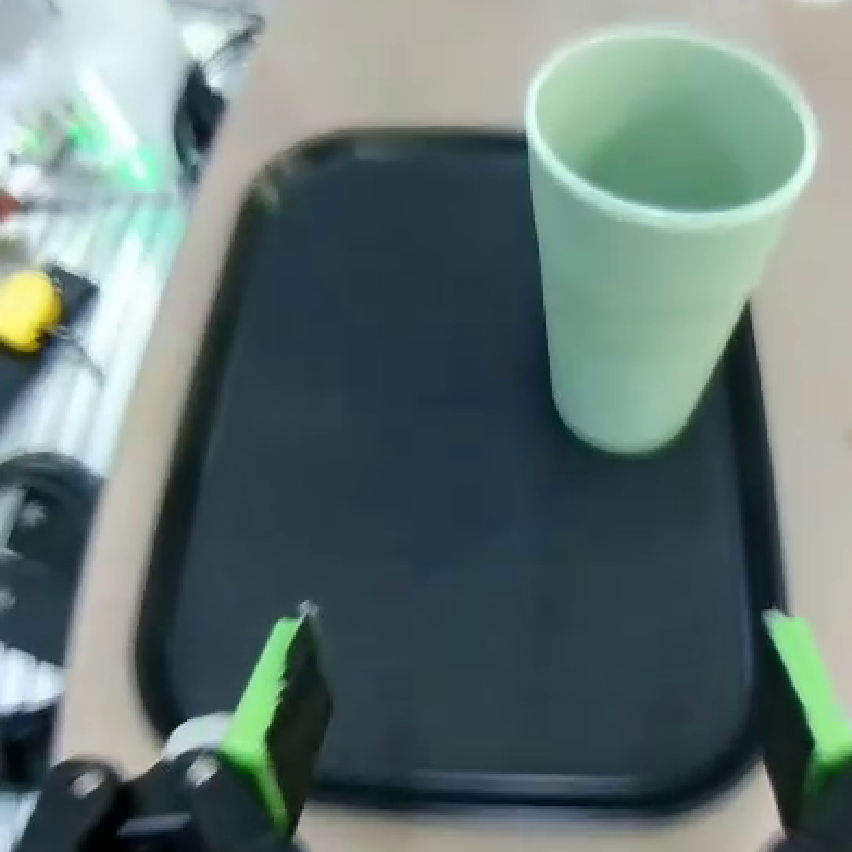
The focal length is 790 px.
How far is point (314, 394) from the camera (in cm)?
35.7
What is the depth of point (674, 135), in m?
0.265
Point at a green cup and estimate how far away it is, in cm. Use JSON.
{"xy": [668, 229], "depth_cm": 19.8}
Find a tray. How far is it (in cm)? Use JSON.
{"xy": [390, 524], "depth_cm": 32.7}
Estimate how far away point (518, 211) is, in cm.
40.6
